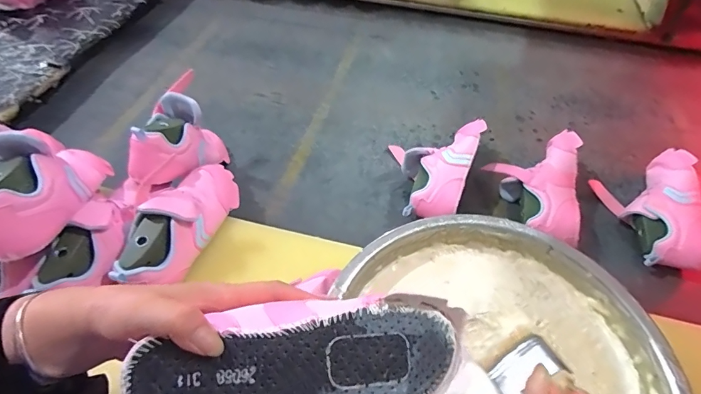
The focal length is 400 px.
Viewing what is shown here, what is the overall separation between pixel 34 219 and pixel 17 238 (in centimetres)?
2.3

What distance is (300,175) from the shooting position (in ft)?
2.299

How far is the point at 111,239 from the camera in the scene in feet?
1.601

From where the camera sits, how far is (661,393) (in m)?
0.381

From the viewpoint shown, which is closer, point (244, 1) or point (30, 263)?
point (30, 263)

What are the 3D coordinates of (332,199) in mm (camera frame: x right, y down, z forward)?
(-30, 5, 670)

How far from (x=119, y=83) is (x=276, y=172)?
1.421 ft

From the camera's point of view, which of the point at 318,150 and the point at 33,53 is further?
the point at 33,53

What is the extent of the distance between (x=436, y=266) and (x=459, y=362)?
8.64 inches

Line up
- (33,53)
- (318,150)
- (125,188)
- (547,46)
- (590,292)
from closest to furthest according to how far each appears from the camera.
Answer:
(590,292) < (125,188) < (318,150) < (33,53) < (547,46)

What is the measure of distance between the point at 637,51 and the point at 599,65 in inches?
5.42

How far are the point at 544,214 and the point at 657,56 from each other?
716 millimetres

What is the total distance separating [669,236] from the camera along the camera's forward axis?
23.15 inches

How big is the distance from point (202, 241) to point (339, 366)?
33.2cm

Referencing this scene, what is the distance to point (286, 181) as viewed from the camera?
0.693m

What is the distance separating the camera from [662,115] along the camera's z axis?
866 millimetres

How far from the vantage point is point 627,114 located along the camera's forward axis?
860 mm

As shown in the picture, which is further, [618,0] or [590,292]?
[618,0]

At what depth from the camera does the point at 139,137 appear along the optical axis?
52.3 cm

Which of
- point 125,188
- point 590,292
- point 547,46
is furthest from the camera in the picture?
point 547,46

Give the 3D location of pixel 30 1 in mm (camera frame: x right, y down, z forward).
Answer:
(-741, -452, 928)

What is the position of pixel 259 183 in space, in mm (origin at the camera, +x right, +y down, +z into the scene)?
(-157, -23, 697)

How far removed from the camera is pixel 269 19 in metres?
0.997
